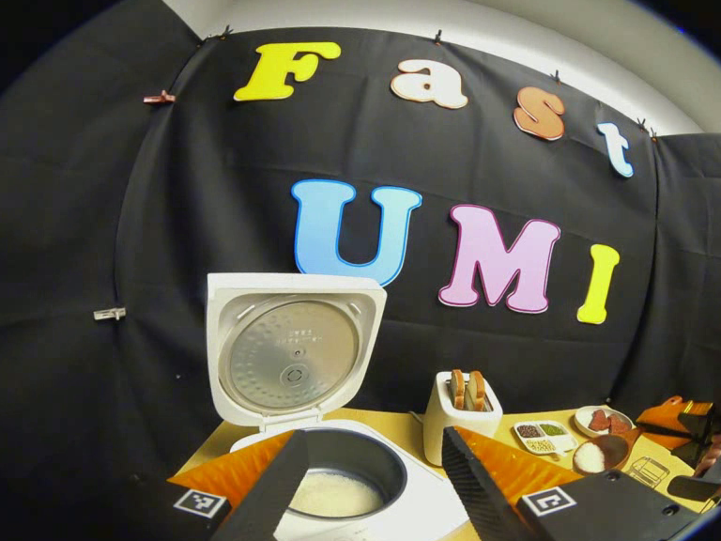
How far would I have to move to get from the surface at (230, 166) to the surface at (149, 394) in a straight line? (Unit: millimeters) 816
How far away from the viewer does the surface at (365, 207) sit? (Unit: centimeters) 75.4
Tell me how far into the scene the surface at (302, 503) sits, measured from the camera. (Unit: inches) 11.8
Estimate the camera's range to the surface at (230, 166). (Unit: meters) 0.725
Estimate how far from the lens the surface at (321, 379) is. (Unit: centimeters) 41.4
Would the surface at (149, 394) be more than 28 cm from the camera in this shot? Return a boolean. true
